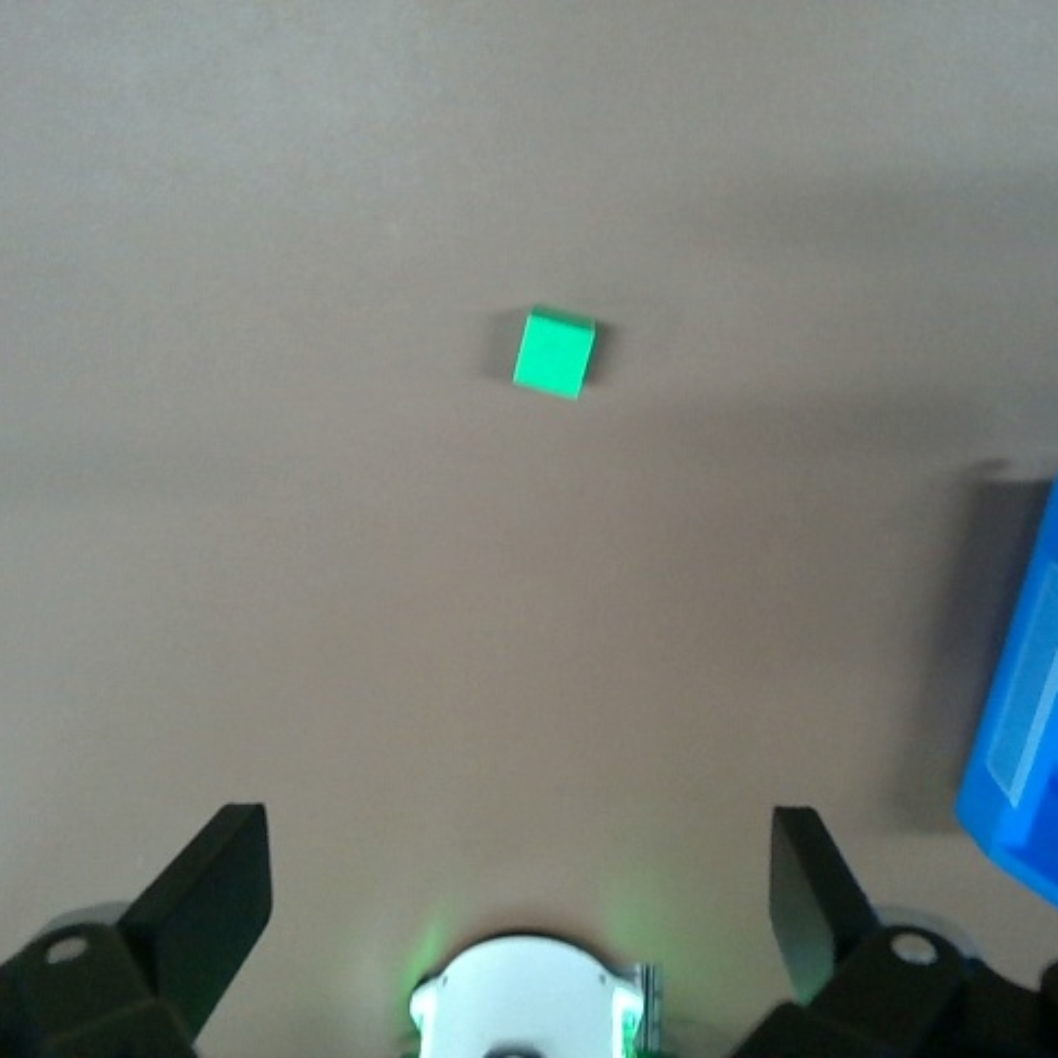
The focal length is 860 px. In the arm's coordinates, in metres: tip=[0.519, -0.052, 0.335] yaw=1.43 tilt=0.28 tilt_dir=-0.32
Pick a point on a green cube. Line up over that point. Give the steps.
Green cube: at (556, 342)
Where the gripper would land: (586, 432)
Gap right in the image ≈ -0.013 m
Gap up in the image ≈ 0.055 m
Image right, in the arm's axes = (cos(yaw), sin(yaw)) = (cos(1.43), sin(1.43)) = (0.140, 0.990)
Image up, in the arm's axes = (-sin(yaw), cos(yaw)) = (-0.990, 0.140)
Move = gap right × image right + gap up × image up = -0.013 × (0.140, 0.990) + 0.055 × (-0.990, 0.140) = (-0.056, -0.005) m
Goal = tip + move = (0.519, -0.052) + (-0.056, -0.005) = (0.463, -0.057) m
Length of the move = √((-0.056)² + (-0.005)²) = 0.056 m
Lined up already (within 0.02 m)? 0.056 ≥ 0.02, so no
